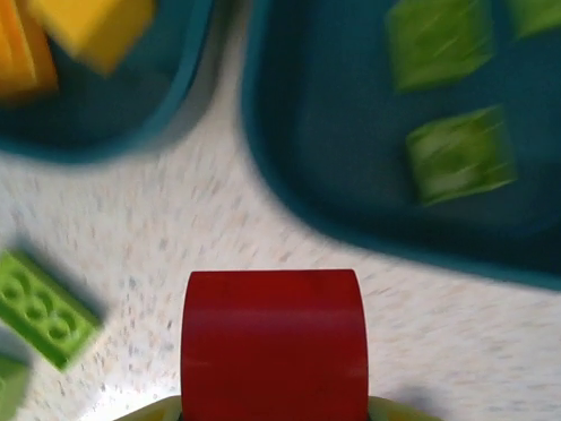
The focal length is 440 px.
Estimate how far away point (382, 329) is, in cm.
22.0
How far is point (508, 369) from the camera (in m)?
0.21
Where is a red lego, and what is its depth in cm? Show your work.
Pixel: (275, 344)
Edge pixels: (182, 397), (368, 397)
Apparent span = 368 − 182 = 186 px
True span ≈ 3.0 cm
Distance = focal length × true span ÷ apparent span = 440 × 3.0 ÷ 186 = 7.1 cm
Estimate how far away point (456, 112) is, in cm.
20.2
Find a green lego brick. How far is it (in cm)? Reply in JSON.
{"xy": [18, 292], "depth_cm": 23.1}
